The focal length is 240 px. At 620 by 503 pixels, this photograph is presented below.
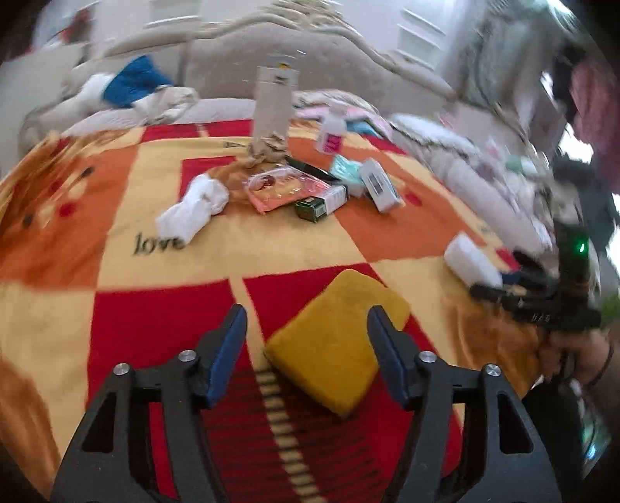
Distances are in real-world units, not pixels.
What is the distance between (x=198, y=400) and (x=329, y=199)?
0.783 ft

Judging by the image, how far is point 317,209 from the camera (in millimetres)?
251

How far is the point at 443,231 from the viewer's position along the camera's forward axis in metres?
0.309

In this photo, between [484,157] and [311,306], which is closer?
[311,306]

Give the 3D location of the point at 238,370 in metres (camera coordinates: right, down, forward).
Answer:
(-0.044, 0.075, 0.135)

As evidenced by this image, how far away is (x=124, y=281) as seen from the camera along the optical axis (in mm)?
157

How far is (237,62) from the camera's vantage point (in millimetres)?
1087

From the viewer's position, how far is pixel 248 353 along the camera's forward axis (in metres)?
0.145

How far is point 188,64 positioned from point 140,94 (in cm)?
38.0

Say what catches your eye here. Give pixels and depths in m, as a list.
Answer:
- yellow sponge [339, 339]: 0.139 m

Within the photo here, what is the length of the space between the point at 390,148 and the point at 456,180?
731mm

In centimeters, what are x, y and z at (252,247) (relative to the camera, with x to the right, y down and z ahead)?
(-4.9, -0.5, 21.6)

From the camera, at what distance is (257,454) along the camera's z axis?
9.8 cm

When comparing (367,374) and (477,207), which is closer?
(367,374)

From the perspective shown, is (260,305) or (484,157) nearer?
(260,305)

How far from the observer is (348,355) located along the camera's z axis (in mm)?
132

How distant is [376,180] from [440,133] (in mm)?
1518

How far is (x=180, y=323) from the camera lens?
0.486 ft
